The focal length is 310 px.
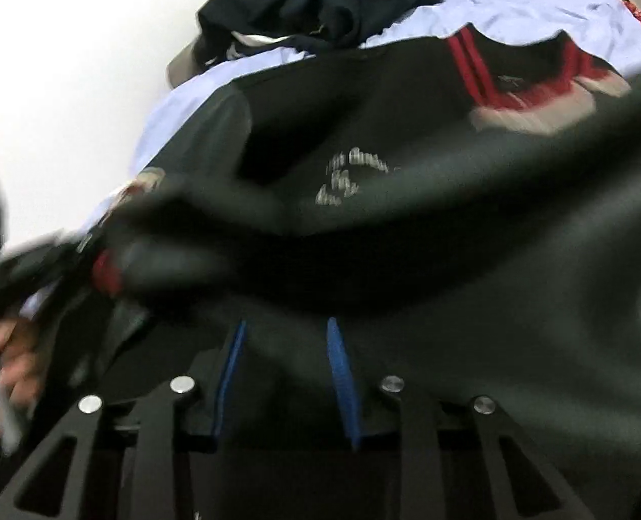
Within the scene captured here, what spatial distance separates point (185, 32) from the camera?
0.582 meters

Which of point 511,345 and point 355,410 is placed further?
point 511,345

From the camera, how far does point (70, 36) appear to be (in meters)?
0.361

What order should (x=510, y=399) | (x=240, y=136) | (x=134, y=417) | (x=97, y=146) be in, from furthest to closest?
1. (x=97, y=146)
2. (x=240, y=136)
3. (x=510, y=399)
4. (x=134, y=417)

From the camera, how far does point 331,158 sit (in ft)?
0.904

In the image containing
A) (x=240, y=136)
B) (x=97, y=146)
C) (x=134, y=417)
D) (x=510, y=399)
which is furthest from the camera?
(x=97, y=146)

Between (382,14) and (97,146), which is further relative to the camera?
(97,146)

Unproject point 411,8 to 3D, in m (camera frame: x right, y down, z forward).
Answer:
(0.164, -0.409, 0.372)

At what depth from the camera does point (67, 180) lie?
49.7 centimetres

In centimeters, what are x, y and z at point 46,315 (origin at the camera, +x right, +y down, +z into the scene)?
(-24.4, 5.4, 19.6)

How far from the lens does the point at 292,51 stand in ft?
1.227

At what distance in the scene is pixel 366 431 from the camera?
0.067 meters

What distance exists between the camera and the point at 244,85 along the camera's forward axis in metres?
0.289

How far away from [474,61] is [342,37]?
0.200 meters

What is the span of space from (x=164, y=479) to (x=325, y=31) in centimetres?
49.8

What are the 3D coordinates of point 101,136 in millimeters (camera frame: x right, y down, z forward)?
(-486, -276, 527)

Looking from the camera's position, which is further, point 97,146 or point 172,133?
point 97,146

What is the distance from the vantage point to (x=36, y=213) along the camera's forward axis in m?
0.452

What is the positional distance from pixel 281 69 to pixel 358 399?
1.100 feet

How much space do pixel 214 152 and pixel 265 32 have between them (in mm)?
325

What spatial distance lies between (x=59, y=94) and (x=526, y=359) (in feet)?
2.648

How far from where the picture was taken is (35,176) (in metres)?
0.428

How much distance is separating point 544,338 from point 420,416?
0.403 feet
